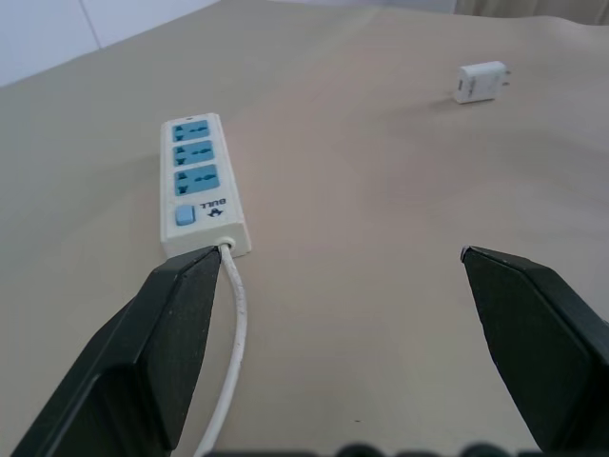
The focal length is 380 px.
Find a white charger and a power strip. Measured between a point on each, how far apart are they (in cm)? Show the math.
White charger: pixel (481, 82), depth ≈ 41.0 cm
Power strip: pixel (198, 185), depth ≈ 27.4 cm
Offset across the image ≈ 30.1 cm
Depth offset = 41.0 - 27.4 = 13.6 cm
Total distance = √(offset across the image² + depth offset²) = √(30.1² + 13.6²) = 33.0 cm
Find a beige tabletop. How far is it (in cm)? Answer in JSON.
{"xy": [381, 218], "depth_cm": 29.3}
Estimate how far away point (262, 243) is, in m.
0.282
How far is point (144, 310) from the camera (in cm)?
6.6
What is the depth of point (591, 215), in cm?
28.1
